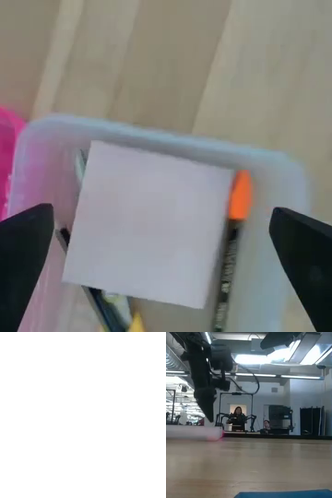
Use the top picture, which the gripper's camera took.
Is the pale square notepad at 151,221 positioned less than 1.9 centimetres from the arm's fingertips?
nope

How far left or right of the fingertips is the orange-tipped pen at 241,195? Roughly is fine.
4 centimetres to the right

How far forward of the tool tip is the orange-tipped pen at 241,195, along the tool axis? Roughly is fine.
approximately 4 centimetres

